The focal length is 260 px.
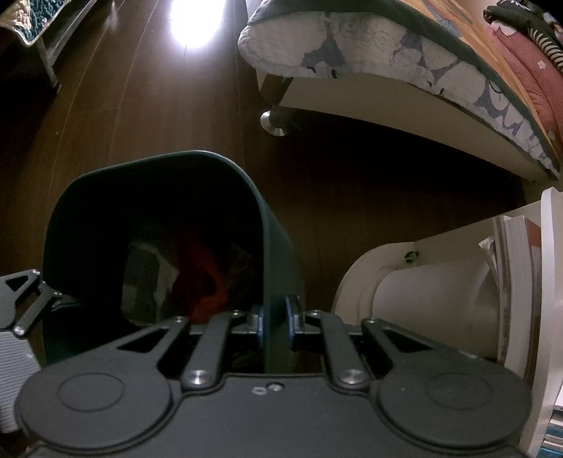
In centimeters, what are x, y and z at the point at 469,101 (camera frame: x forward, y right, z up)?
(32.8, 35.1, 25.1)

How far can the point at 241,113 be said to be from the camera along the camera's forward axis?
547 mm

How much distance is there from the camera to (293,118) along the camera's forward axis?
0.584 meters

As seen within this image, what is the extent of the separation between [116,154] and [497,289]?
705mm

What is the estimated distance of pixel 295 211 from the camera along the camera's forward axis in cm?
53.7

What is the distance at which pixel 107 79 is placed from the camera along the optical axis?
1.543ft

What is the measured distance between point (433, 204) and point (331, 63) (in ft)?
1.842

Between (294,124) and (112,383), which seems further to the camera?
(294,124)

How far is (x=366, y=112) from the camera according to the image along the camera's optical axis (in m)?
0.422

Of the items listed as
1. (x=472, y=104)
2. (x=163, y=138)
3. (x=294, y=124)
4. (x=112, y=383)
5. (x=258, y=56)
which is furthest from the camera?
(x=294, y=124)

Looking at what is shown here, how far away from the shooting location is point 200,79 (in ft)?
1.761

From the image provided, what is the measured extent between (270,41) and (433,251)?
555 mm

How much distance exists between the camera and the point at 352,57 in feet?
0.863

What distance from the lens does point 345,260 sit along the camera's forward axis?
0.548 metres

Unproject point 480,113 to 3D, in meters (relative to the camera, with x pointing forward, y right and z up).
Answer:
(0.349, 0.399, 0.248)

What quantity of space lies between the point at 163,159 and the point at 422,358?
0.158 meters

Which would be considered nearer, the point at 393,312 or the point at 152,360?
the point at 152,360

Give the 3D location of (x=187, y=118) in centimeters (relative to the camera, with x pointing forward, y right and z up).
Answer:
(50.8, -19.5, 26.6)

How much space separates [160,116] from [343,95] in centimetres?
38.6

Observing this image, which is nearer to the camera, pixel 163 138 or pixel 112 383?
pixel 112 383

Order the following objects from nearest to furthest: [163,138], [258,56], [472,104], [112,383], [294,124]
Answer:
1. [112,383]
2. [258,56]
3. [472,104]
4. [163,138]
5. [294,124]

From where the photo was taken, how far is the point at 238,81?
561 millimetres

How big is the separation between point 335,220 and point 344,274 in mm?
119
